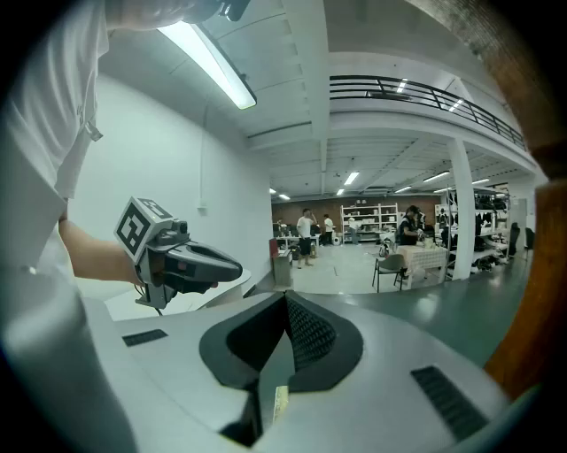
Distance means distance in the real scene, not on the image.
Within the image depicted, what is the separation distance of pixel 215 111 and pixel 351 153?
2825 millimetres

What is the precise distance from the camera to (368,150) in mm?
2526

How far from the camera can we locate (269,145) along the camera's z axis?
2.152 m

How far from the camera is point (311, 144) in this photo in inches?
96.96

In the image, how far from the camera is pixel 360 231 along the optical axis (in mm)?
4699

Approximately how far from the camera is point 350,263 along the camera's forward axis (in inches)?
119.38

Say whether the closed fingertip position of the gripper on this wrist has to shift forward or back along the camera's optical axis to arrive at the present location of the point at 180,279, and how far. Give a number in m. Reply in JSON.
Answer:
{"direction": "forward", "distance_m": 0.046}

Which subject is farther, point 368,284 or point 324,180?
point 324,180

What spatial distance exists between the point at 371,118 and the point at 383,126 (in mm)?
222

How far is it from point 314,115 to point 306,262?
2.990 m

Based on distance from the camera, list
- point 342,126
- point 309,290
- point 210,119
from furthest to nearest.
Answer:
point 309,290 → point 342,126 → point 210,119

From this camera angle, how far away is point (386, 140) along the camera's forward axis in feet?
6.678

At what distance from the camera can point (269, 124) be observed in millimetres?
1862

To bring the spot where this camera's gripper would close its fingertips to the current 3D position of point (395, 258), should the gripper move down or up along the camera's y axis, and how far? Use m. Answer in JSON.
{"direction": "down", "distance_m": 0.468}

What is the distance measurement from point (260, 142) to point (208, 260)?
2.505 meters

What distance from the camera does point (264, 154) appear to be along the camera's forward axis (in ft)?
8.960

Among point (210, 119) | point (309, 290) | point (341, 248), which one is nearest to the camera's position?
point (210, 119)

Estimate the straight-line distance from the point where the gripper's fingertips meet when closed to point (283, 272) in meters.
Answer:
2.422

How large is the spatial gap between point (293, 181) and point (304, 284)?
10.518 feet

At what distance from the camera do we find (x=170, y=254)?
13.7 centimetres

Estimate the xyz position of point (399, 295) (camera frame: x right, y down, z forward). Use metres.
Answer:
(1.374, 0.847, 1.215)

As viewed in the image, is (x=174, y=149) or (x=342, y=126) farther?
(x=342, y=126)

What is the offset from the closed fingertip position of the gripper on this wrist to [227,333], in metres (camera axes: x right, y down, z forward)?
(-0.024, 0.006, -0.049)

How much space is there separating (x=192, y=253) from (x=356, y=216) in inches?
210.26

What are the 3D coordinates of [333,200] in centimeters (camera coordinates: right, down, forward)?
(181.0, -94.4, 478.0)

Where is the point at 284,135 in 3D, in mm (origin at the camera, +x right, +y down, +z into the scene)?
(0, -1568, 2082)

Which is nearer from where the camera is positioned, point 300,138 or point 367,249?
point 300,138
